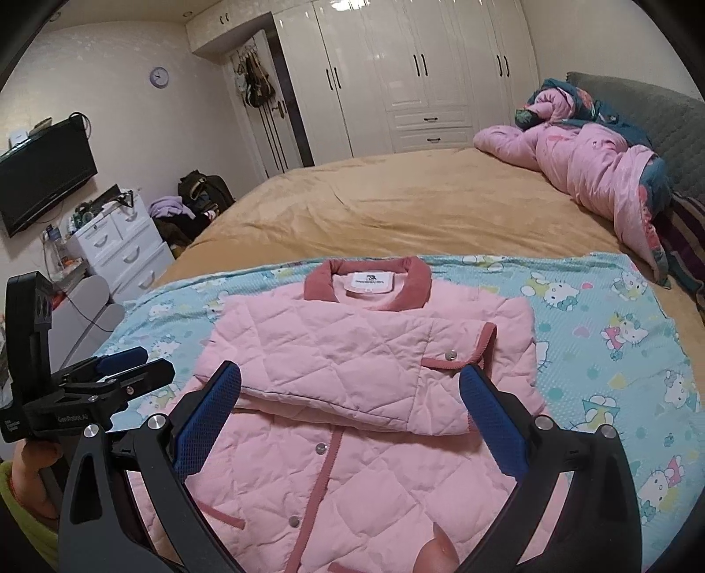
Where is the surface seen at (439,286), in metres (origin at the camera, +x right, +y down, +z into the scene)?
(0.153, -0.006, 0.446)

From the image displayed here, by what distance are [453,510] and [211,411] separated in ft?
0.800

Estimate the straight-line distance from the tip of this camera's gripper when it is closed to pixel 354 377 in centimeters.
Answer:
17.1

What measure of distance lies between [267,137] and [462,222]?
2891 millimetres

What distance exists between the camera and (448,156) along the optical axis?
1.262 metres

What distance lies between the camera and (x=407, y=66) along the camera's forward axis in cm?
171.9

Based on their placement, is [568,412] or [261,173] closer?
[568,412]

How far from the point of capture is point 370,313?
362 millimetres

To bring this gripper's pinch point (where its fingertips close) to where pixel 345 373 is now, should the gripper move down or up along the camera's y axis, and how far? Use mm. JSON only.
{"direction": "down", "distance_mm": 58}

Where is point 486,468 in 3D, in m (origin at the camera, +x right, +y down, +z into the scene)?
(0.138, 0.182, 0.204)

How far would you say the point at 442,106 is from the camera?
191.6cm

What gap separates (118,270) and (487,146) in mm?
2139

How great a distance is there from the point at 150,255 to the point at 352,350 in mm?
1629

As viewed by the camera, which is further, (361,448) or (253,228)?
(253,228)

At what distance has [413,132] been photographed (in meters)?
2.130

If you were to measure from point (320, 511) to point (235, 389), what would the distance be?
0.699ft

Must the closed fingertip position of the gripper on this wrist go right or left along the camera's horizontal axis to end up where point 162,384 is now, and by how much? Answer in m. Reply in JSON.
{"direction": "left", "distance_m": 0.126}

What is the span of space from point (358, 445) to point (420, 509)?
10.4cm

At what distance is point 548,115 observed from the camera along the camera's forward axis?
811 millimetres

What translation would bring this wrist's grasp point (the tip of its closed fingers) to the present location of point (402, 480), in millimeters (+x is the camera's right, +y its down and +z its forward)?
(53, 158, 93)

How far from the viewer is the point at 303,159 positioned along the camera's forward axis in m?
2.552

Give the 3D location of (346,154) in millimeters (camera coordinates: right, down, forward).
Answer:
(-41, -1301, 2358)

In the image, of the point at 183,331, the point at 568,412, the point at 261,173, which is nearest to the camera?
the point at 568,412

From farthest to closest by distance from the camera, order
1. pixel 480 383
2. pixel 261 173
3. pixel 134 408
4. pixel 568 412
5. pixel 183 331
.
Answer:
pixel 261 173, pixel 183 331, pixel 134 408, pixel 568 412, pixel 480 383

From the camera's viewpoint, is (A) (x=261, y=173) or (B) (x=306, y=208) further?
(A) (x=261, y=173)

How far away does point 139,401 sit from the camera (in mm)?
384

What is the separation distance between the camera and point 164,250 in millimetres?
1433
